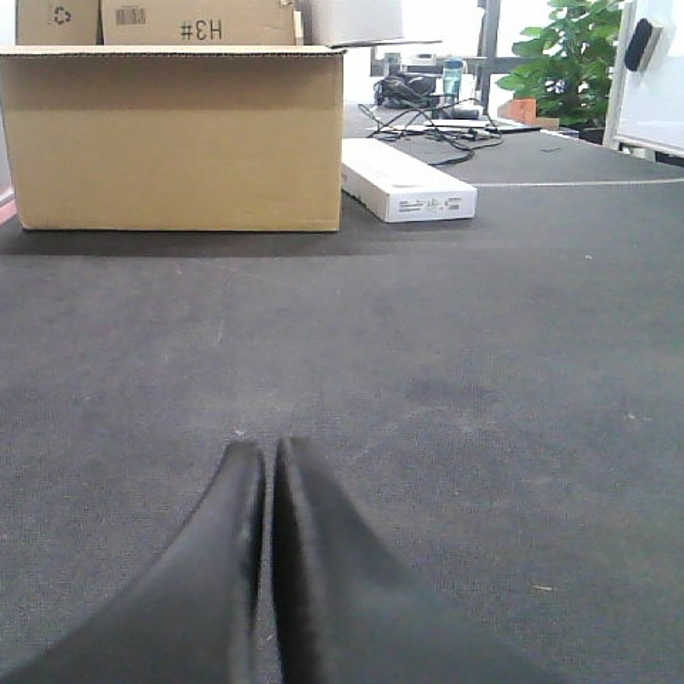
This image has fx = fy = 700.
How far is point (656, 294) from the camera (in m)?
0.749
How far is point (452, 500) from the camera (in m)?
0.415
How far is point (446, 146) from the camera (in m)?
1.793
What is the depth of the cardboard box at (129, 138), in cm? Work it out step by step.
Real span ≈ 44.5 cm
Edge pixels: (6, 138), (339, 138)
Span in pixels = 339 - 6 = 333 px
Distance from the camera = focal length · real span / span in pixels = 700 · 44.5 / 333 = 93.5 cm
